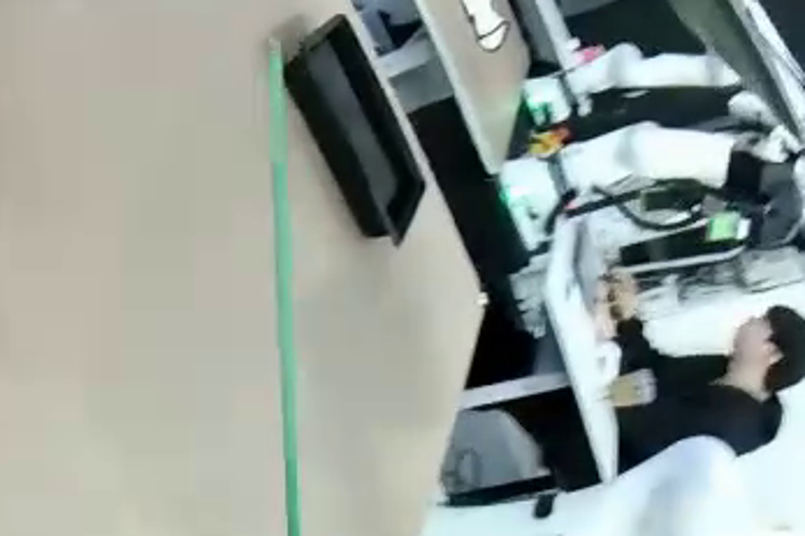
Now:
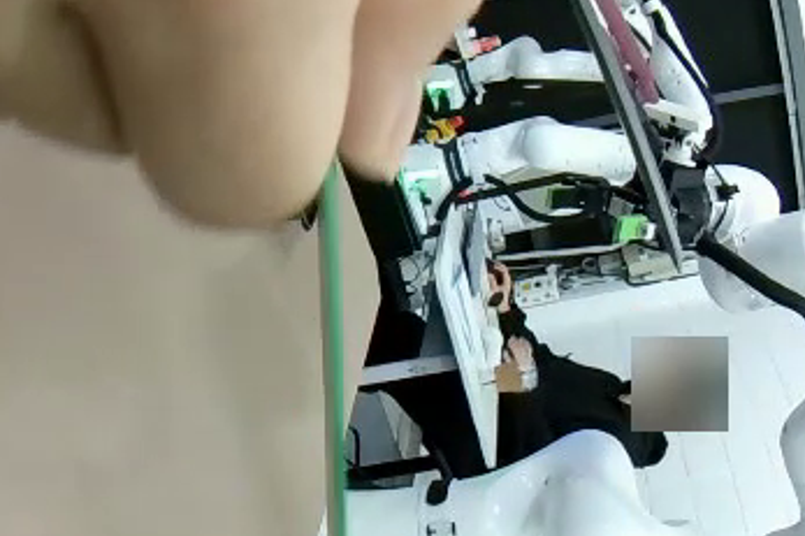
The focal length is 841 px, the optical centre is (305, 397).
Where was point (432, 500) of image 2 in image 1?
[539, 513]
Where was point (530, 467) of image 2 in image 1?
[636, 477]
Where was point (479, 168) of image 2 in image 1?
[584, 179]
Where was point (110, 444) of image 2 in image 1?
[194, 458]
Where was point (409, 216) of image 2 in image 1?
[516, 233]
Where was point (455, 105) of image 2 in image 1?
[559, 117]
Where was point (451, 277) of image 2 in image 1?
[563, 291]
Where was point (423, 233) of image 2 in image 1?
[532, 249]
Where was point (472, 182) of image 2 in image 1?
[577, 193]
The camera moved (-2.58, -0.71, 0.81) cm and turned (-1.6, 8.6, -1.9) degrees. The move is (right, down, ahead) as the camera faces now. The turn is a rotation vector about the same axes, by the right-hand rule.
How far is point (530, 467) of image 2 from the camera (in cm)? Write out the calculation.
Same point in image 1: (636, 477)
Lens distortion: too large to triangulate
Depth ~ 94.8 cm
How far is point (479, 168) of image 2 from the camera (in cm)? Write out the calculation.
Same point in image 1: (584, 179)
Lens distortion: too large to triangulate
Depth ~ 187.3 cm
